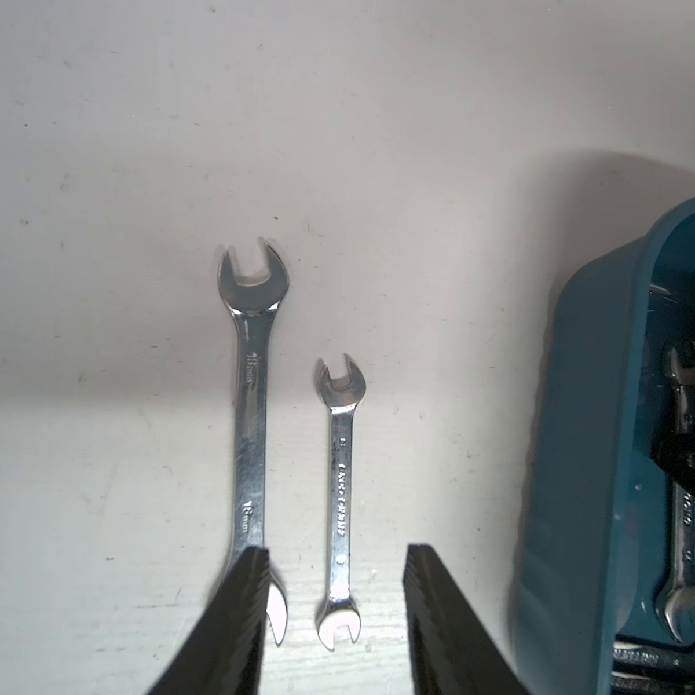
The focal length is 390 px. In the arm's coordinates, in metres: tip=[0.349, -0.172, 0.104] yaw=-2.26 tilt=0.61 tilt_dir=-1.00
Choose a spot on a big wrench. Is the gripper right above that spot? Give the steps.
Big wrench: at (680, 597)
Where the gripper would land: (301, 477)
Offset right in the image ≈ 0.202 m
Offset up in the image ≈ -0.066 m
Image right, in the arm's axes = (cos(yaw), sin(yaw)) = (cos(-2.26), sin(-2.26)) = (-0.636, -0.772)
Image up, in the arm's axes = (-sin(yaw), cos(yaw)) = (0.772, -0.636)
Move = offset right × image right + offset up × image up = 0.202 × (-0.636, -0.772) + (-0.066) × (0.772, -0.636) = (-0.179, -0.114) m
Goal = tip + move = (0.349, -0.172) + (-0.179, -0.114) = (0.170, -0.286) m
Length of the move = √((-0.179)² + (-0.114)²) = 0.212 m
Lined up (within 0.02 m)? 0.212 ≥ 0.02, so no
